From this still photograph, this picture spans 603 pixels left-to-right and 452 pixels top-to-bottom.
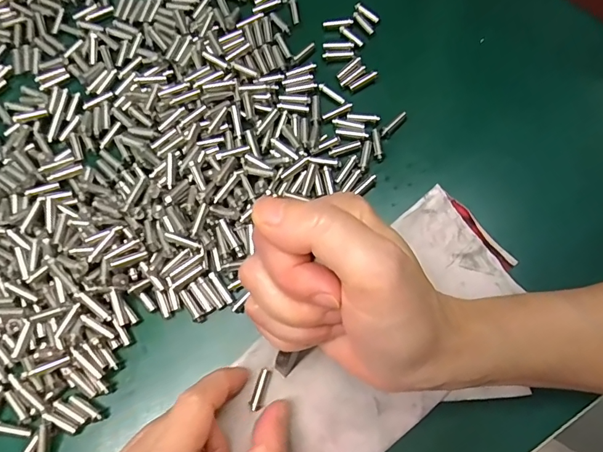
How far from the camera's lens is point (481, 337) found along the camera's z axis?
0.165 meters

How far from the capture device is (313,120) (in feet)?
0.908

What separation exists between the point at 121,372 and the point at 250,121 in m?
0.165

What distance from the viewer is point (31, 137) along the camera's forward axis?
29.1 centimetres

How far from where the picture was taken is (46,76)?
30.5cm

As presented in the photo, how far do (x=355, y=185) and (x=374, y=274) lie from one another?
0.128m

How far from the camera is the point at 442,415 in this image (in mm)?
225

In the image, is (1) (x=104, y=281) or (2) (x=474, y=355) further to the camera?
(1) (x=104, y=281)

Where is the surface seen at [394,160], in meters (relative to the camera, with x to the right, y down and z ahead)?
(0.059, -0.041, 0.269)

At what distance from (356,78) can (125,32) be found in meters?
0.165

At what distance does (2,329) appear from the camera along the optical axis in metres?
0.254

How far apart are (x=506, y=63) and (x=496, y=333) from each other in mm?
314

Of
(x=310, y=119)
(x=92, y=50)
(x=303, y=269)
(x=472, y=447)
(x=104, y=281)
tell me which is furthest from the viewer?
(x=92, y=50)

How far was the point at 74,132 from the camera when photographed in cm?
29.0

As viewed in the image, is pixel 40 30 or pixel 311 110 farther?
pixel 40 30

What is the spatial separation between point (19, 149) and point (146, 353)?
154 mm

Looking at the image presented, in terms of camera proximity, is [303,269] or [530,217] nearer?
[303,269]

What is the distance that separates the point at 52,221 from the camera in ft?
0.865

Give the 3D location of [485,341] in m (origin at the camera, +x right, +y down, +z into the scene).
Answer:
(0.072, 0.045, 0.165)

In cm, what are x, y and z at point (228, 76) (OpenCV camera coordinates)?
(-4.8, -10.0, 29.2)

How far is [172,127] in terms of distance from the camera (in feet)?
0.912

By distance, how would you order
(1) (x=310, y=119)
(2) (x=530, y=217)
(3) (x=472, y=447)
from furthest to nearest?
(2) (x=530, y=217), (1) (x=310, y=119), (3) (x=472, y=447)

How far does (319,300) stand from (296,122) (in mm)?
151
